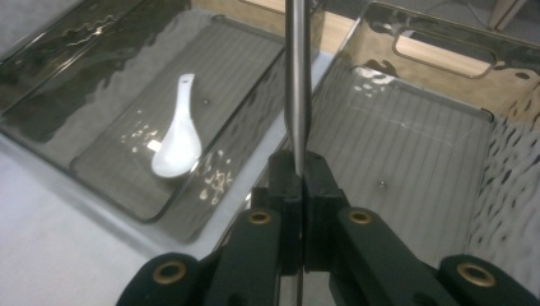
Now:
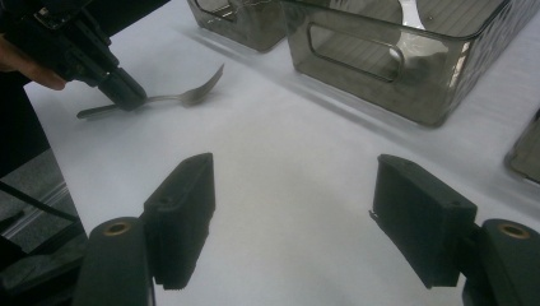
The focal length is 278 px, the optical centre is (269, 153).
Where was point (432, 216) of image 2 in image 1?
on the gripper
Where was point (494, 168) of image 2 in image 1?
hidden
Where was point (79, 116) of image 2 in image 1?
out of view
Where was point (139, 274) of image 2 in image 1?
on the gripper
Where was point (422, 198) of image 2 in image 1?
on the gripper
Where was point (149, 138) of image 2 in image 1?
out of view
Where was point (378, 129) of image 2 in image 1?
[142, 247]
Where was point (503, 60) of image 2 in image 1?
[256, 156]
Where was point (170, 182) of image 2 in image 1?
on the gripper
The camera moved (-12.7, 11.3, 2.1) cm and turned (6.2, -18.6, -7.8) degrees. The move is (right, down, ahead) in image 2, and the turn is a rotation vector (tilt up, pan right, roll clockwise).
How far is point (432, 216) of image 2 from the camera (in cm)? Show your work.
Match in image 1: it moves with the camera, so can't triangulate
Depth ≈ 7.2 cm
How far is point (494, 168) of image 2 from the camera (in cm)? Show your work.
Match in image 1: hidden, so can't triangulate
Depth ≈ 18.1 cm
